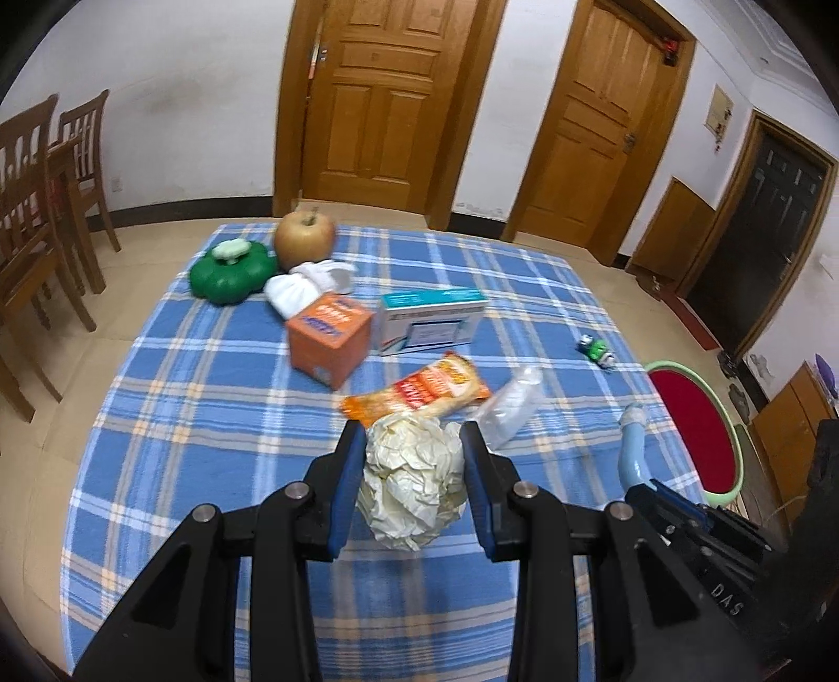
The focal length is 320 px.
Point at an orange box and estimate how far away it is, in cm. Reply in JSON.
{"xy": [330, 334], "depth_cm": 20.6}
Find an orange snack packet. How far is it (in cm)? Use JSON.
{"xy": [450, 382], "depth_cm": 22.7}
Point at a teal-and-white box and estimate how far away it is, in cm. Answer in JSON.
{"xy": [423, 318], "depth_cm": 24.8}
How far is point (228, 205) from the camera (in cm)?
144.7
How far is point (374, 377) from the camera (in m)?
0.244
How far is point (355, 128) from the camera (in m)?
1.494
